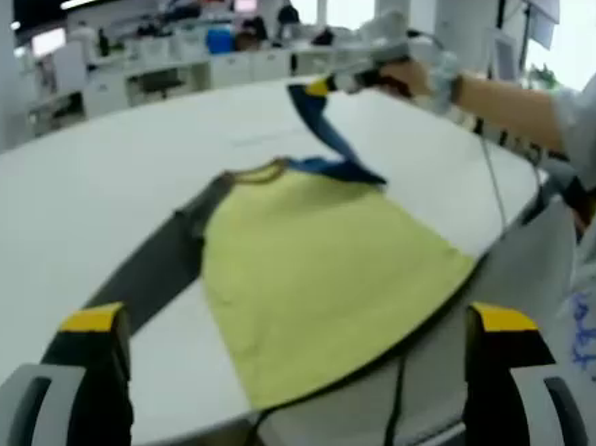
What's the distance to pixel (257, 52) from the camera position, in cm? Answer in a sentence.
The camera sees pixel (257, 52) at a depth of 228.0 cm.
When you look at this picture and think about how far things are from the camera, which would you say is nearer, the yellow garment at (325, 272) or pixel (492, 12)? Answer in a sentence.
Checking the yellow garment at (325, 272) against pixel (492, 12), the one with less depth is the yellow garment at (325, 272).
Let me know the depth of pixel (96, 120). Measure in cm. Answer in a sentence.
The camera is separated from pixel (96, 120) by 89.3 cm.
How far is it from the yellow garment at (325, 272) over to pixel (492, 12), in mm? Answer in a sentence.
distance from the yellow garment at (325, 272) to pixel (492, 12) is roughly 5201 mm
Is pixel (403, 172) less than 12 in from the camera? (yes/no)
no
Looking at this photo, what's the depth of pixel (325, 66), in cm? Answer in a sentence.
In this image, the depth of pixel (325, 66) is roughly 240.8 cm.
